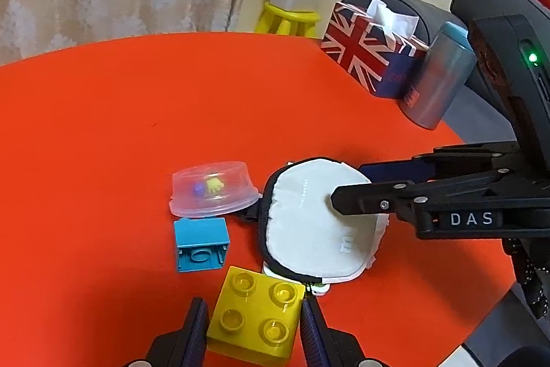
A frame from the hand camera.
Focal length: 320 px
If the yellow four-stud plastic building block seen at column 256, row 323 were picked up and set down at the grey tumbler, it would have traveled across the image to the right.
The vertical direction in the picture that takes the yellow four-stud plastic building block seen at column 256, row 323 to the grey tumbler is up.
the depth move for the grey tumbler to reach the yellow four-stud plastic building block seen at column 256, row 323, relative to the camera, is closer
